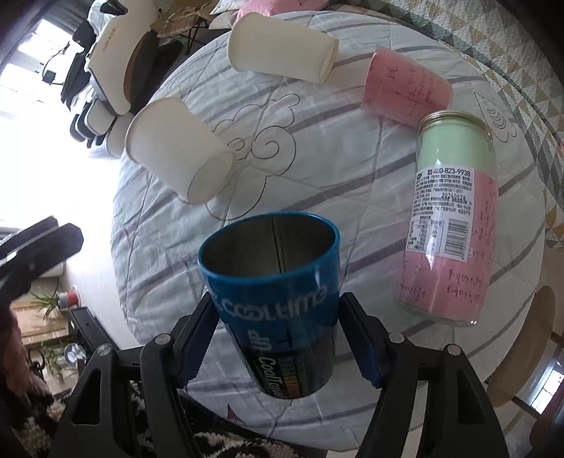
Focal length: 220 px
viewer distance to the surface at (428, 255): 4 in.
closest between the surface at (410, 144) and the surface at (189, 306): The surface at (410, 144).
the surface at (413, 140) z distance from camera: 6 in.
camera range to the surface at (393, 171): 6 in.
